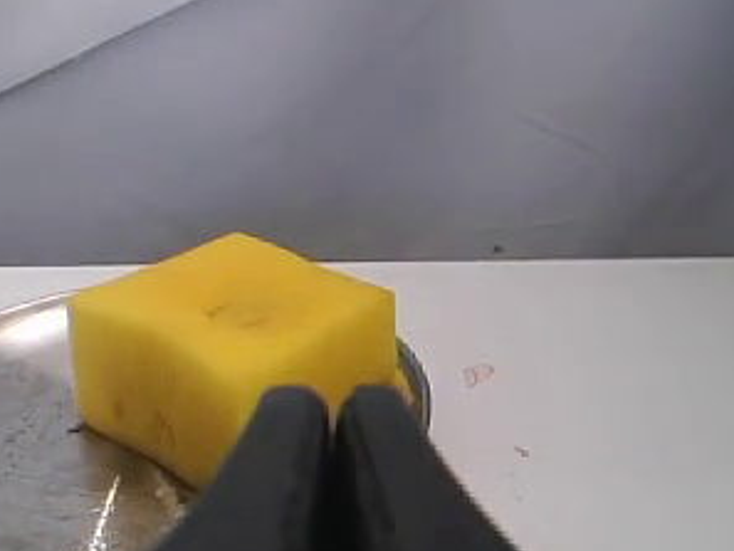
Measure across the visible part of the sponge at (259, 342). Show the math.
Actual span ≈ 15.1 cm
Edge pixels: (83, 410), (392, 292)
Apparent span = sqrt((392 - 83)^2 + (410 - 292)^2) = 331 px
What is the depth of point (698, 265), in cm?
70.7
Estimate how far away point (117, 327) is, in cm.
52.4
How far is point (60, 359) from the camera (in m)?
0.618
